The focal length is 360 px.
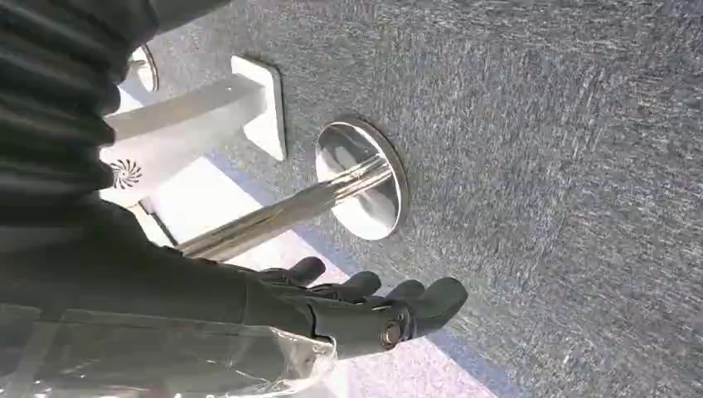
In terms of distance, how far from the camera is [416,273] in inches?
38.44
